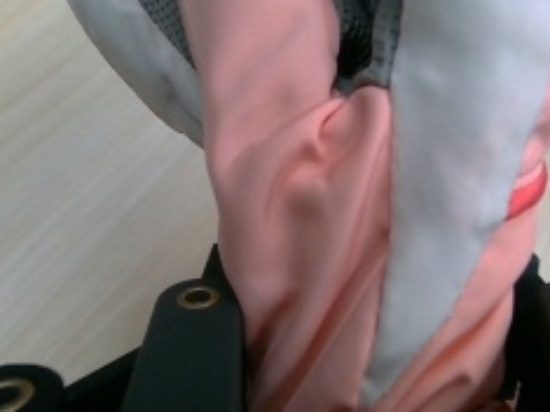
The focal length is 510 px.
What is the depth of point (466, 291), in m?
0.070
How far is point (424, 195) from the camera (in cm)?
6.6
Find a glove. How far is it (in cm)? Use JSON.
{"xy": [377, 165], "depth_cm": 6.7}
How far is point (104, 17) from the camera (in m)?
0.079
